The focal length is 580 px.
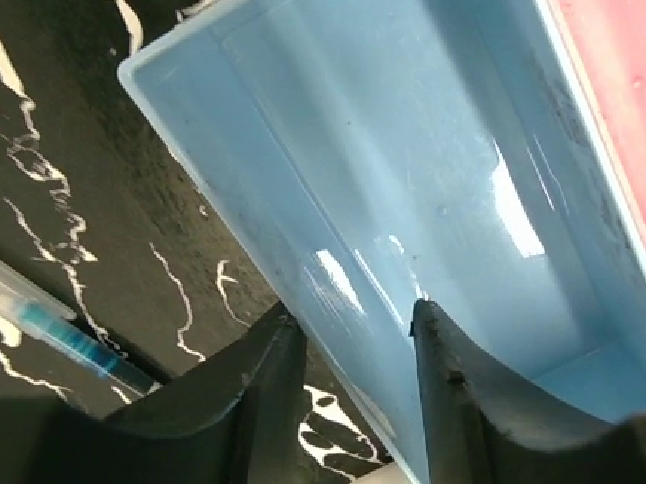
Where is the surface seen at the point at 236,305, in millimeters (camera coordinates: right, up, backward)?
(-31, -23, -217)

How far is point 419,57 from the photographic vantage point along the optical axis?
17.2 centimetres

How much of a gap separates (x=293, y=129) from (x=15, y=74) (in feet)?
0.292

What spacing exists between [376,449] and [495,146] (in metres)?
0.135

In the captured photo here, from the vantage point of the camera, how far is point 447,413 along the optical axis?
0.244ft

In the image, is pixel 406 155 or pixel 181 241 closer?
pixel 406 155

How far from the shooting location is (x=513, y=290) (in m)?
0.203

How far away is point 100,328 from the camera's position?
0.222 m

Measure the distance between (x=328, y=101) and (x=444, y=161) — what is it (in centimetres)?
4.2

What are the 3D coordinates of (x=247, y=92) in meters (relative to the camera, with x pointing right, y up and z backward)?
(-0.022, 0.044, -0.173)

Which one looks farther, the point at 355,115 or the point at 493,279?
the point at 493,279

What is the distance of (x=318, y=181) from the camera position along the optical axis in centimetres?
18.5

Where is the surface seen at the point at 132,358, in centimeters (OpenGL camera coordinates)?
(-7.2, -4.4, -22.7)

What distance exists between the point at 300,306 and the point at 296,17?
0.087 meters

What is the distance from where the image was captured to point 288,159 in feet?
0.594

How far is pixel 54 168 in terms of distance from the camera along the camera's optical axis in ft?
0.651

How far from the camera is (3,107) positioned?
191 mm

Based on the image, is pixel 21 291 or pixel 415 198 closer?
pixel 415 198

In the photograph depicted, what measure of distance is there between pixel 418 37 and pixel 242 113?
0.186 feet

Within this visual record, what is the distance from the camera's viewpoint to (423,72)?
6.85 inches

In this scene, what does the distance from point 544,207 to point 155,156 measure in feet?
0.430
